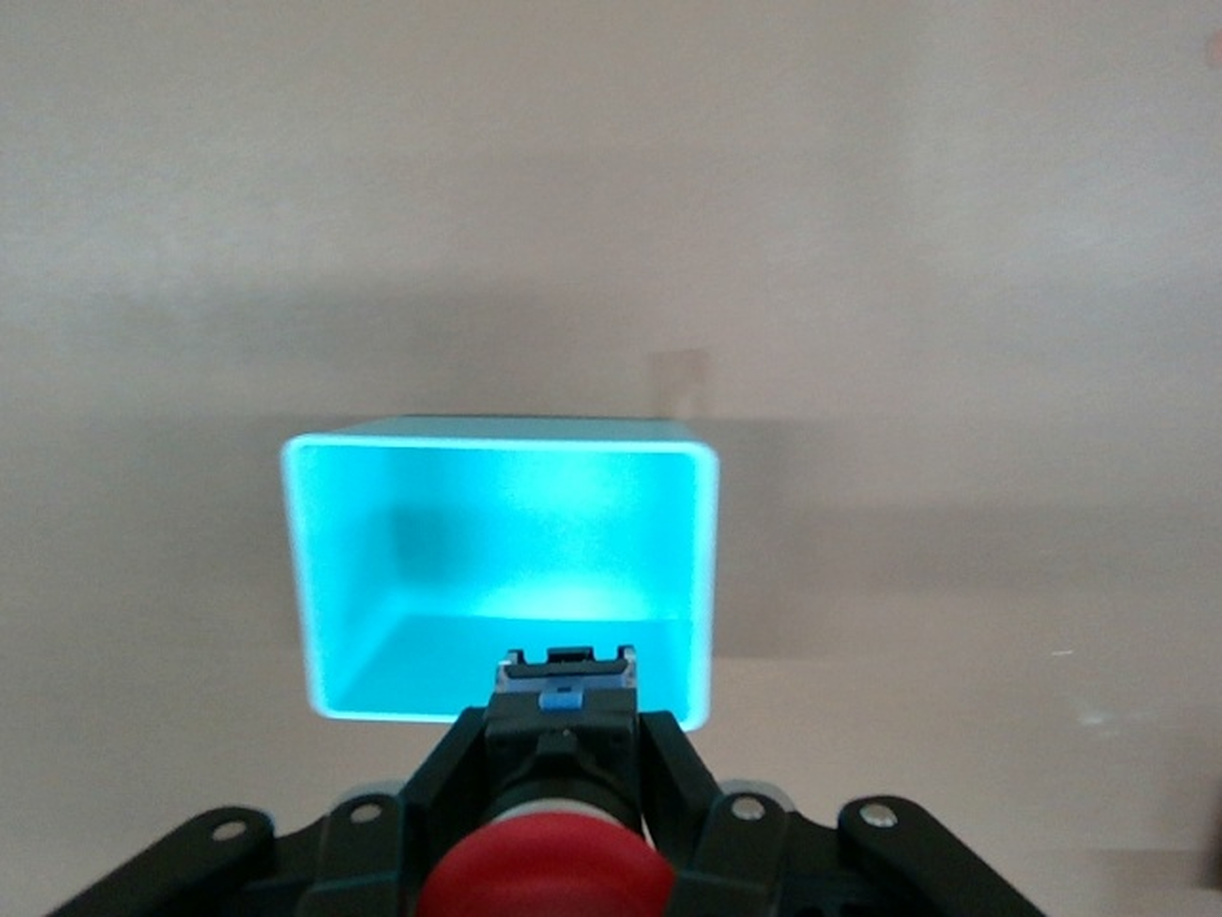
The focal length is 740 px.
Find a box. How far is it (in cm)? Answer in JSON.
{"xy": [497, 535], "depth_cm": 33.5}
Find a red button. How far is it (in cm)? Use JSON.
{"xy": [545, 870], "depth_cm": 10.2}
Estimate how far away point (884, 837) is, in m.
0.100
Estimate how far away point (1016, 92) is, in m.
0.278
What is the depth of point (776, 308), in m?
0.303
